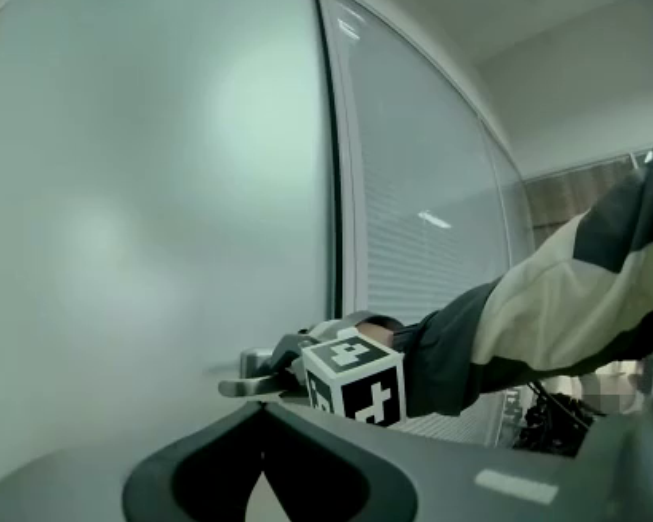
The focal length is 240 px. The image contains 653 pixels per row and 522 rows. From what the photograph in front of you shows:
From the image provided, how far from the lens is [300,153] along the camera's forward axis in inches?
16.87

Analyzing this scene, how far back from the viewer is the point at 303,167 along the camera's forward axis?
1.402ft

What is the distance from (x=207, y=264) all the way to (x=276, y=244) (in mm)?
113

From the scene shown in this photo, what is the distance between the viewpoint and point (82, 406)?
0.535 feet

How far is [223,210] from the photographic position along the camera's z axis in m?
0.326

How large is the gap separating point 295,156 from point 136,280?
33.3cm

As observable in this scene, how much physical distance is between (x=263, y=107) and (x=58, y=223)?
382 mm

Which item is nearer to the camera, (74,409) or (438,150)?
(74,409)

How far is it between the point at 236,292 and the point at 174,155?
0.732 feet

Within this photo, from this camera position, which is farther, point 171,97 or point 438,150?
point 438,150

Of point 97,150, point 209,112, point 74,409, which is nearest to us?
point 74,409

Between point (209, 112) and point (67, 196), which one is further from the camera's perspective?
point (209, 112)

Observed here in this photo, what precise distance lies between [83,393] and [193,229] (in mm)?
269

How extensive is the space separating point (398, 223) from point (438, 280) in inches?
8.57

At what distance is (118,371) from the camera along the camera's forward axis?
0.670ft

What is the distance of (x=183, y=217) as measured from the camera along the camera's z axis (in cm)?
28.9

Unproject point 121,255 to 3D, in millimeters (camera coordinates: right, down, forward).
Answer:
(-252, -15, 231)

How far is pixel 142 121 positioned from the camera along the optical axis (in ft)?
0.873

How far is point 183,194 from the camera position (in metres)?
0.293

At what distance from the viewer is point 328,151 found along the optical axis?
47.2 cm

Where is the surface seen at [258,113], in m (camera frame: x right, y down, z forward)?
(-0.106, -0.266, 0.390)

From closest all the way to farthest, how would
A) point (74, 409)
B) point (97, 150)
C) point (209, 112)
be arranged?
point (74, 409) → point (97, 150) → point (209, 112)

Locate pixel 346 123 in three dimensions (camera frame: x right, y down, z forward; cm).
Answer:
(5.2, -29.3, 50.0)
